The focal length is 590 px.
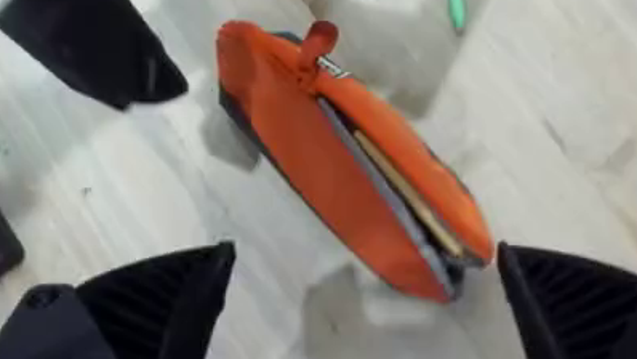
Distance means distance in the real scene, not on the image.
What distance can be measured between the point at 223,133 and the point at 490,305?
23.7 cm

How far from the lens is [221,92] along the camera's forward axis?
43.2 centimetres

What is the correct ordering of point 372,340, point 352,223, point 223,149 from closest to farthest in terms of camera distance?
point 352,223
point 372,340
point 223,149

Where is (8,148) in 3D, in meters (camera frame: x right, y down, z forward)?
(-0.244, -0.024, 0.484)

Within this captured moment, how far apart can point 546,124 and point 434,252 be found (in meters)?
0.130

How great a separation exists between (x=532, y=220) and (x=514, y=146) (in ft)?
0.181

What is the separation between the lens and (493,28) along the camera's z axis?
431 mm

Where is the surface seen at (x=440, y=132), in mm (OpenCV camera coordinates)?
(91, -35, 430)

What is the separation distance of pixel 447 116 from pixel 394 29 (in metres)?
0.077

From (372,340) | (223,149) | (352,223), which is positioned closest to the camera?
(352,223)

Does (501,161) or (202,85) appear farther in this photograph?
(202,85)

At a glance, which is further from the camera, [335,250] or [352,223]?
[335,250]

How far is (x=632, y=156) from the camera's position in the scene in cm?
40.6

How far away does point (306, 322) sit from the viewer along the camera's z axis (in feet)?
1.414

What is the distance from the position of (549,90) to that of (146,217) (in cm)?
31.7

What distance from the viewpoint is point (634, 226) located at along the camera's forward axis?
15.80 inches

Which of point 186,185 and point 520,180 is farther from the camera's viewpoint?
point 186,185

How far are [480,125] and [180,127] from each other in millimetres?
229

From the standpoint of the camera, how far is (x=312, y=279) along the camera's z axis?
0.434 m

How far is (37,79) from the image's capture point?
48.6 centimetres

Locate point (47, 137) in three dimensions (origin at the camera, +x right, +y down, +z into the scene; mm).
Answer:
(-213, -33, 479)

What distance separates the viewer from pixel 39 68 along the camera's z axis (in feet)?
1.598

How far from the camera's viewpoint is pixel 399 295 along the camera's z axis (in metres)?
0.422
